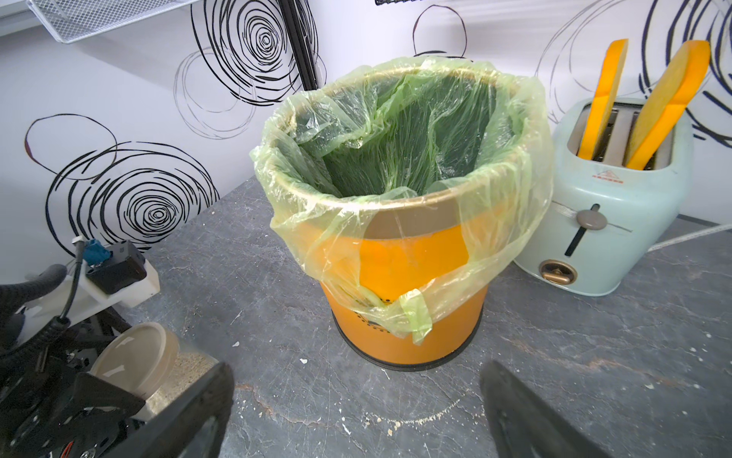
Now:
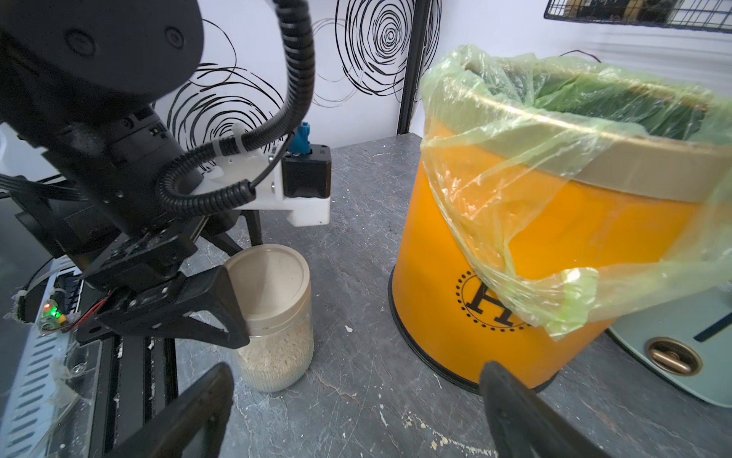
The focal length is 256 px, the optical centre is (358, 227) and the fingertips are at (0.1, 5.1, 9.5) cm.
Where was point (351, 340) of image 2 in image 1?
[307, 370]
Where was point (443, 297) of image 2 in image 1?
[354, 319]
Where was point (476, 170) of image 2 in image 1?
[307, 244]
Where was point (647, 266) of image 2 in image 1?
[457, 271]
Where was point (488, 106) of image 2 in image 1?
[288, 197]
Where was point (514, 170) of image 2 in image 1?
[327, 242]
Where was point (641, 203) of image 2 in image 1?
[421, 238]
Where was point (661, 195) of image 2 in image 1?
[428, 231]
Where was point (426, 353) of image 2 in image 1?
[370, 356]
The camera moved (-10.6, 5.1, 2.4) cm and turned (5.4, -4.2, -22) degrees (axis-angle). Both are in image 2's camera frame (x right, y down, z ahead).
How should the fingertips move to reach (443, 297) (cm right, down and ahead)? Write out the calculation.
Same point in image 1: (354, 319)
Lens distortion: small
With the camera's turn undone = (354, 319) rotated by (-5.4, 4.2, 22) degrees = (332, 341)
Parallax in x = 332 - 443 = -111 px
Pixels from centre = 332 - 358 = -26 px
Depth = (focal length * move right - pixels from centre * move ahead) / parallax = (256 * (-10.6) - (-26) * 2.4) / (-111) = (-2713.6 - (-62.4)) / (-111) = -2651.2 / (-111) = 23.9 cm
Right of the camera: about 8.0 cm
Down from the camera: about 6.1 cm
Offset = (right, down, depth) - fingertips = (8.0, 6.1, 23.9) - (0.1, 5.1, 9.5) = (7.9, 1.0, 14.4) cm
Would closing now pinch that exact spot? no
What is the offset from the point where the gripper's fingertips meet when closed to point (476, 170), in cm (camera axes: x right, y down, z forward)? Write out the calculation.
Same point in image 1: (307, 244)
Lens distortion: small
With the camera's turn undone = (307, 244) rotated by (-5.4, 4.2, 22) degrees = (318, 251)
Parallax in x = 318 - 476 = -158 px
Pixels from centre = 318 - 358 = -40 px
Depth = (focal length * move right - pixels from centre * move ahead) / parallax = (256 * (-10.6) - (-40) * 2.4) / (-158) = (-2713.6 - (-96)) / (-158) = -2617.6 / (-158) = 16.6 cm
Right of the camera: about 7.6 cm
Down from the camera: about -3.4 cm
Offset = (right, down, depth) - fingertips = (7.6, -3.4, 16.6) - (0.1, 5.1, 9.5) = (7.5, -8.5, 7.1) cm
Would closing now pinch that exact spot? no
